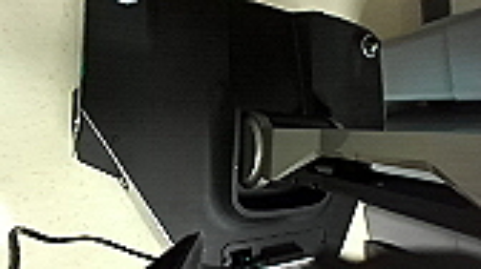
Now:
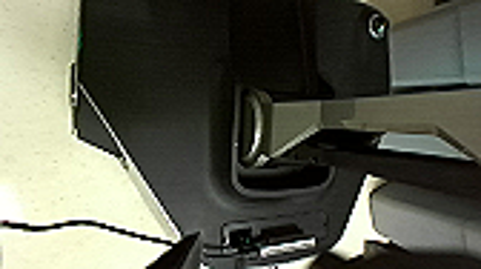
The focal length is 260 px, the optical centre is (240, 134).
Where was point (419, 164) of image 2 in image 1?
[414, 197]
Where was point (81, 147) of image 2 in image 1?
[79, 165]
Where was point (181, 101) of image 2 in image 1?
[182, 124]
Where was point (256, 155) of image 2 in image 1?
[256, 178]
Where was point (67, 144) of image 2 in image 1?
[65, 164]
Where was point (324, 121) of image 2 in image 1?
[324, 149]
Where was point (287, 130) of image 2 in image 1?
[287, 155]
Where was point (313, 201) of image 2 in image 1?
[311, 219]
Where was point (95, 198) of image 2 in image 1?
[93, 217]
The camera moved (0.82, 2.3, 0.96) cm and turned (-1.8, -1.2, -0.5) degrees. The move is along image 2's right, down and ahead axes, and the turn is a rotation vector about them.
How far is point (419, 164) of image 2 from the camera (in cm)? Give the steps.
Same point in image 1: (414, 197)
Lens distortion: small
Corrected for the turn = (414, 197) rotated by (1.8, 1.2, 0.5) degrees = (420, 191)
Parallax in y = 191 - 164 = 27 px
Pixels from centre = 191 - 134 = 57 px
Depth = (focal length * move down - pixels from centre * move ahead) / parallax = (260 * 2.3 - 57 * 0.96) / 27 = (598 - 54.72) / 27 = 543.28 / 27 = 20.1 cm
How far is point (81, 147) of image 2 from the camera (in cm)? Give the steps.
Same point in image 1: (79, 165)
Lens distortion: small
Corrected for the turn = (79, 165) rotated by (1.8, 1.2, 0.5) degrees = (87, 155)
Parallax in y = 155 - 147 = 8 px, too small to triangulate
Depth: about 64.6 cm
